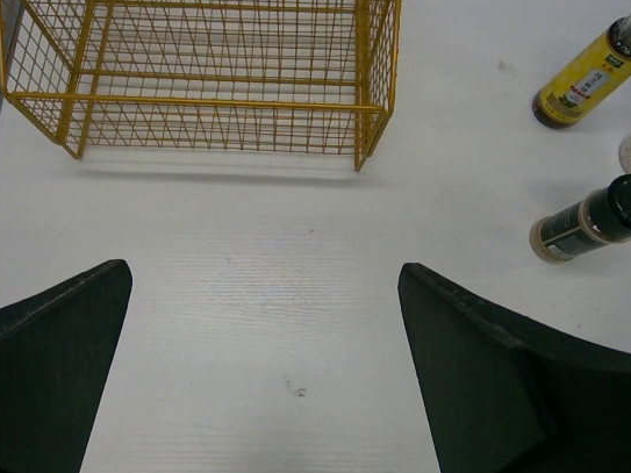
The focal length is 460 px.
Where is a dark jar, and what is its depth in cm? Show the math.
Position in the image: (594, 220)
Edge pixels: (588, 195), (604, 245)
Apparent size = √((604 − 588)² + (245 − 195)²) = 52 px
Real size ≈ 3.7 cm
Depth = focal length × real size / apparent size = 460 × 3.7 / 52 = 32.7 cm
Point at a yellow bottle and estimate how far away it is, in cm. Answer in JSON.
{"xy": [594, 74], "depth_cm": 34.4}
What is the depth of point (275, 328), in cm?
36.5
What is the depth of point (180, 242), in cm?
38.6
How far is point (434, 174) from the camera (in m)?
0.40
